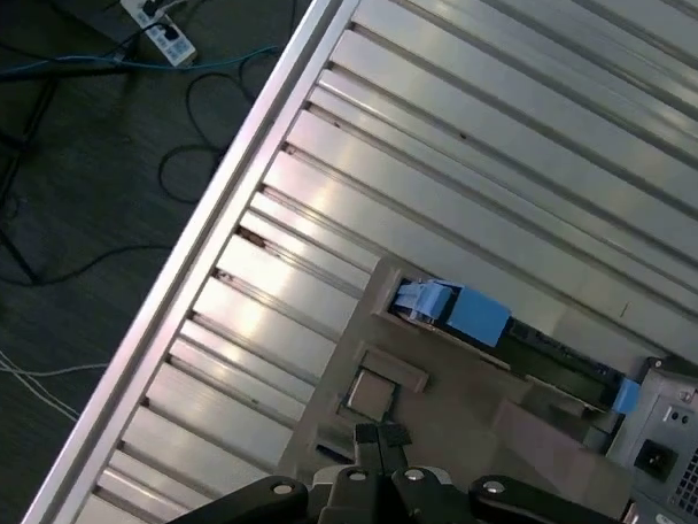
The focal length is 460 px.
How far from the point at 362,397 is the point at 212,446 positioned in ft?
0.428

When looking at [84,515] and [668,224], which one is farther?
[668,224]

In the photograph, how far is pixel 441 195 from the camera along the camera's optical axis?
0.387 meters

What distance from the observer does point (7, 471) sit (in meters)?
1.171

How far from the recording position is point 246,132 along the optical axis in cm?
38.4

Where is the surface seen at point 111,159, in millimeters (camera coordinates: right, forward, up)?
(-635, 1216, 275)

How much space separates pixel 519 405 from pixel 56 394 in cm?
124.1

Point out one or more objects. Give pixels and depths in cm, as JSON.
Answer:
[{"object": "grey holder", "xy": [489, 430], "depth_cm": 36.8}]

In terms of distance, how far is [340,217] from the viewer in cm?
38.3

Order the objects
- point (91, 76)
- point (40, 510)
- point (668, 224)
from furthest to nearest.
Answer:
point (91, 76), point (668, 224), point (40, 510)

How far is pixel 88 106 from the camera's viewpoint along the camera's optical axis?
121.8cm

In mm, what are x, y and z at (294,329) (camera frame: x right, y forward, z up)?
(-45, 376, -56)

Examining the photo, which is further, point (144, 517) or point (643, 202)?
point (643, 202)

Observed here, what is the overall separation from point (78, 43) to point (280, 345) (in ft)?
4.038

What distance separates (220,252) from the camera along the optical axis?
0.381 meters

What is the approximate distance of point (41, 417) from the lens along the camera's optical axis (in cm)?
117.8

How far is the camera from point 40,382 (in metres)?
1.178

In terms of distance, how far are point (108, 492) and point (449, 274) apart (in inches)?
13.13
